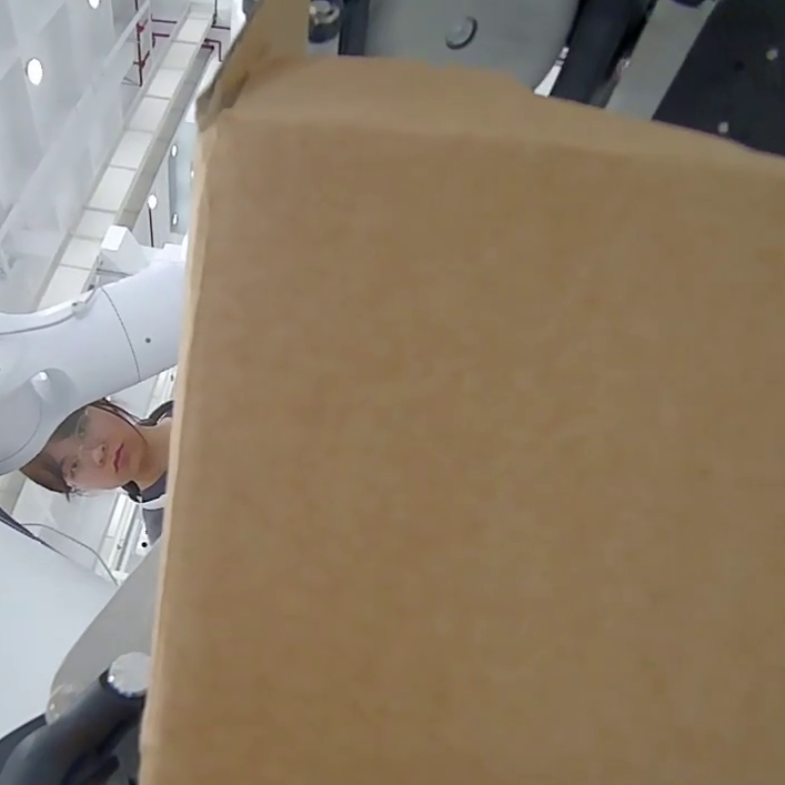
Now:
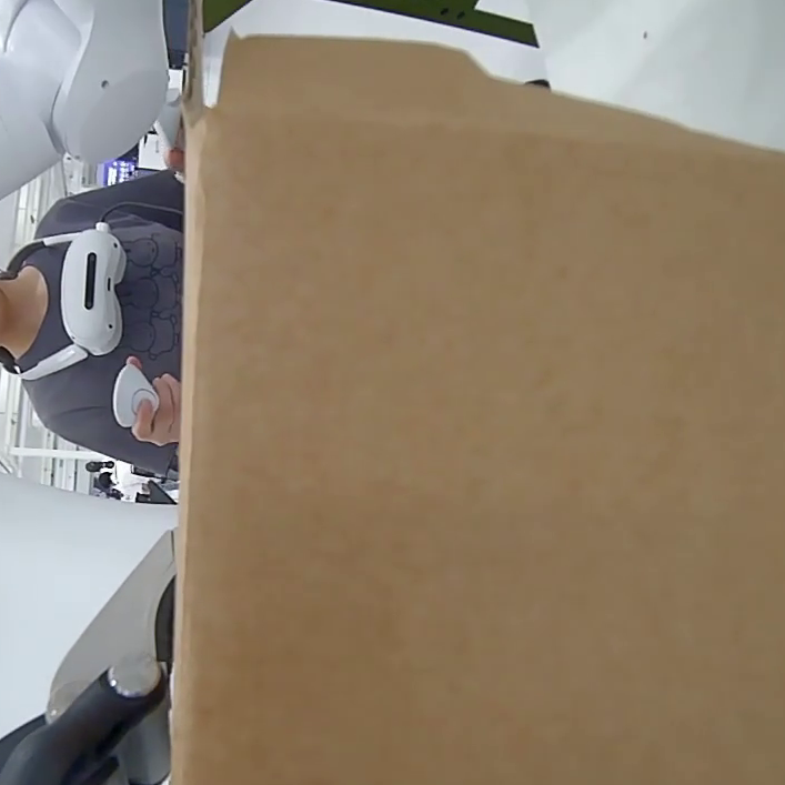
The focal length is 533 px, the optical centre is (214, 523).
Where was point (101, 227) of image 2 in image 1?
hidden
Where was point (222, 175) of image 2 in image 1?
moved
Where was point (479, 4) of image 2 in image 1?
hidden
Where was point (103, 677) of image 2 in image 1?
on the gripper
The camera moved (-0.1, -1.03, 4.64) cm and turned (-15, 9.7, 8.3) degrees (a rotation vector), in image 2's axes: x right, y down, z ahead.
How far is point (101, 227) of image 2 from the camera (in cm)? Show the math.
Same point in image 1: hidden, so can't triangulate
Estimated depth ≈ 71.3 cm
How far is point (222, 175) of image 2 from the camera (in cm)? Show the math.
Same point in image 1: it moved, so can't triangulate
Estimated depth ≈ 5.6 cm
